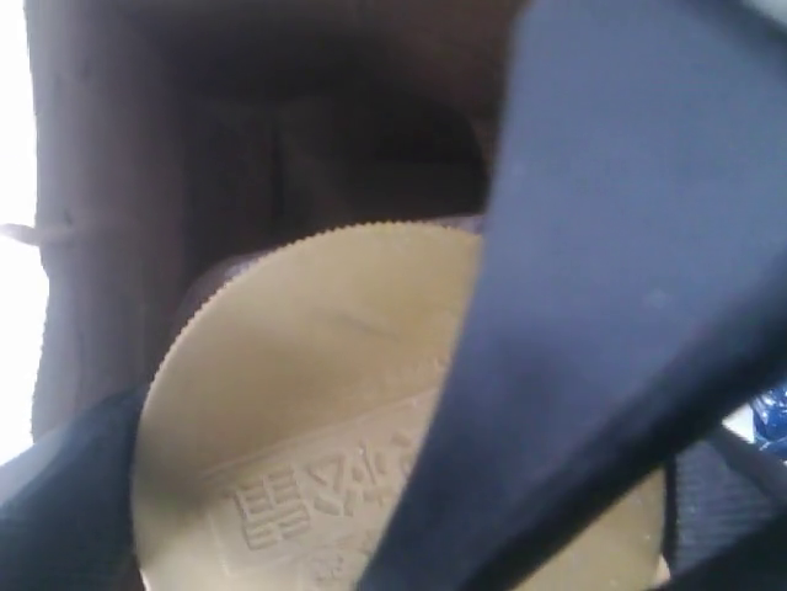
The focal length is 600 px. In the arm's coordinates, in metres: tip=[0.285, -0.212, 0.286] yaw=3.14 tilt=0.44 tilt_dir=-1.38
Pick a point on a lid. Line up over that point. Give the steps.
Lid: at (308, 371)
Where the gripper would land: (400, 429)
Gap right in the picture ≈ -0.012 m
Gap up in the picture ≈ 0.014 m
Picture right, in the arm's axes = (cos(yaw), sin(yaw)) = (cos(3.14), sin(3.14)) = (-1.000, 0.002)
Picture up, in the arm's axes = (-sin(yaw), cos(yaw)) = (-0.002, -1.000)
Move = gap right · picture right + gap up · picture up = -0.012 · (-1.000, 0.002) + 0.014 · (-0.002, -1.000) = (0.012, -0.014) m
Goal = tip + move = (0.285, -0.212) + (0.012, -0.014) = (0.297, -0.226) m
Distance to move = √(0.012² + (-0.014)²) = 0.018 m
Lined up before the move (within 0.02 m)? 0.018 < 0.02, so yes
